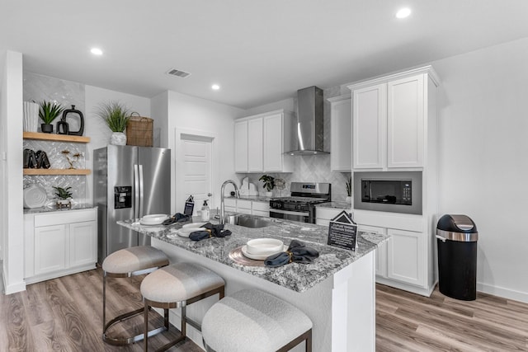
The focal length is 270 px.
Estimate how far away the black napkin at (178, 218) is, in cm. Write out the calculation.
Edges: (163, 222), (190, 216)
Actual size ~ 23.5 cm
Size in the image = sqrt((190 - 163)**2 + (222 - 216)**2) = 28 px
Depth = focal length * actual size / size in the image = 270 * 23.5 / 28 = 226.6 cm
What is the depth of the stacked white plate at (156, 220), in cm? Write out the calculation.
Edges: (139, 220), (168, 218)
Actual size ~ 23.9 cm
Size in the image = sqrt((168 - 139)**2 + (220 - 218)**2) = 29 px
Depth = focal length * actual size / size in the image = 270 * 23.9 / 29 = 222.5 cm
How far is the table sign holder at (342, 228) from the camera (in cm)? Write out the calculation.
Edges: (343, 210), (343, 249)
Actual size ~ 22.3 cm
Size in the image = 249 - 210 = 39 px
Depth = focal length * actual size / size in the image = 270 * 22.3 / 39 = 154.4 cm
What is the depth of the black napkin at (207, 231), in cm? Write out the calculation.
Edges: (188, 237), (230, 231)
Actual size ~ 28.6 cm
Size in the image = sqrt((230 - 188)**2 + (237 - 231)**2) = 42 px
Depth = focal length * actual size / size in the image = 270 * 28.6 / 42 = 183.9 cm
